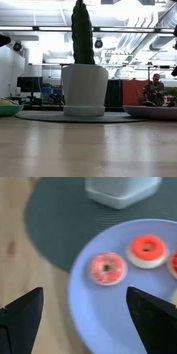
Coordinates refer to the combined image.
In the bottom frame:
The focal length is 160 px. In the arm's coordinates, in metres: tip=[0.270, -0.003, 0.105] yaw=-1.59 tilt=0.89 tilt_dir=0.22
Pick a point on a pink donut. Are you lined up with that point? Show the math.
Pink donut: pixel (107, 268)
Spot straight below the gripper: (104, 322)
Offset right in the image ~ 0.013 m
Offset up in the image ~ 0.068 m
Image right, in the arm's axes = (cos(yaw), sin(yaw)) = (cos(-1.59), sin(-1.59)) = (-0.019, -1.000)
Image up, in the arm's axes = (-sin(yaw), cos(yaw)) = (1.000, -0.019)
Move = offset right * image right + offset up * image up = 0.013 * (-0.019, -1.000) + 0.068 * (1.000, -0.019) = (0.068, -0.014) m
Goal = tip + move = (0.270, -0.003) + (0.068, -0.014) = (0.338, -0.017) m
Length of the move = sqrt(0.068**2 + (-0.014)**2) = 0.069 m
Lined up (within 0.02 m)? 0.069 >= 0.02, so no
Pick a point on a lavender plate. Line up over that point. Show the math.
Lavender plate: pixel (118, 320)
Spot straight below the gripper: (104, 322)
Offset right in the image ~ 0.018 m
Offset up in the image ~ 0.001 m
Image right, in the arm's axes = (cos(yaw), sin(yaw)) = (cos(-1.59), sin(-1.59)) = (-0.019, -1.000)
Image up, in the arm's axes = (-sin(yaw), cos(yaw)) = (1.000, -0.019)
Move = offset right * image right + offset up * image up = 0.018 * (-0.019, -1.000) + 0.001 * (1.000, -0.019) = (0.001, -0.018) m
Goal = tip + move = (0.270, -0.003) + (0.001, -0.018) = (0.271, -0.021) m
Length of the move = sqrt(0.001**2 + (-0.018)**2) = 0.018 m
Lined up before moving (within 0.02 m)? 0.018 < 0.02, so yes
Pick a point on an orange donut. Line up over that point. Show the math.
Orange donut: pixel (148, 251)
Spot straight below the gripper: (104, 322)
Offset right in the image ~ 0.067 m
Offset up in the image ~ 0.081 m
Image right, in the arm's axes = (cos(yaw), sin(yaw)) = (cos(-1.59), sin(-1.59)) = (-0.019, -1.000)
Image up, in the arm's axes = (-sin(yaw), cos(yaw)) = (1.000, -0.019)
Move = offset right * image right + offset up * image up = 0.067 * (-0.019, -1.000) + 0.081 * (1.000, -0.019) = (0.080, -0.069) m
Goal = tip + move = (0.270, -0.003) + (0.080, -0.069) = (0.350, -0.072) m
Length of the move = sqrt(0.080**2 + (-0.069)**2) = 0.106 m
Lined up before moving (within 0.02 m)? 0.106 >= 0.02, so no
